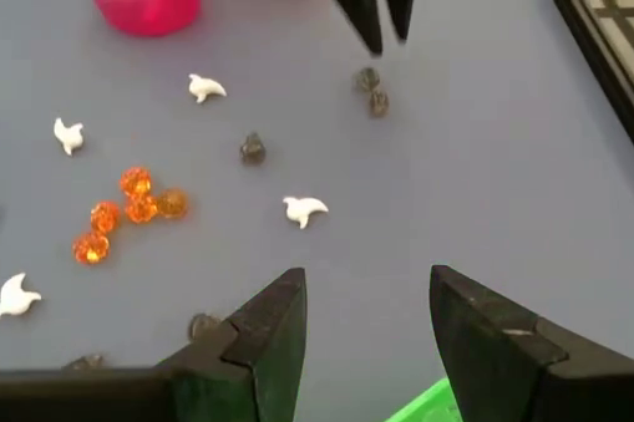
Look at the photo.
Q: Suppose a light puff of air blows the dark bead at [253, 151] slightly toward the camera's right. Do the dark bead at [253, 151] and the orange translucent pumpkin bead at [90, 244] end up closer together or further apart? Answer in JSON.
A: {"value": "further apart"}
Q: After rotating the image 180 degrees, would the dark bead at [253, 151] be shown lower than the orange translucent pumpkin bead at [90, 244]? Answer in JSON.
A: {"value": "yes"}
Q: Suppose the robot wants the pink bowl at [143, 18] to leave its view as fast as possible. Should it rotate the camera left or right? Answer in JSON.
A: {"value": "right"}
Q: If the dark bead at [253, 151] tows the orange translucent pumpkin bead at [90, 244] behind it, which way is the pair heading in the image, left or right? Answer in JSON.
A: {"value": "right"}
